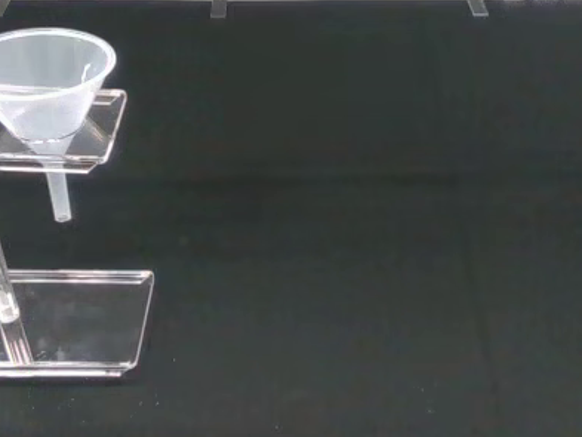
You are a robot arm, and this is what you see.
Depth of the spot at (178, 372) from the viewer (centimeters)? 63.4
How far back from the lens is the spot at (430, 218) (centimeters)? 76.1
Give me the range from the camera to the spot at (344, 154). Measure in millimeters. 829
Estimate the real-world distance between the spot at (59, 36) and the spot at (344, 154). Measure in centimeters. 33.3
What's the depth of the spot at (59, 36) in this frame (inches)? 22.1
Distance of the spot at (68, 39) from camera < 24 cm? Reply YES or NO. NO
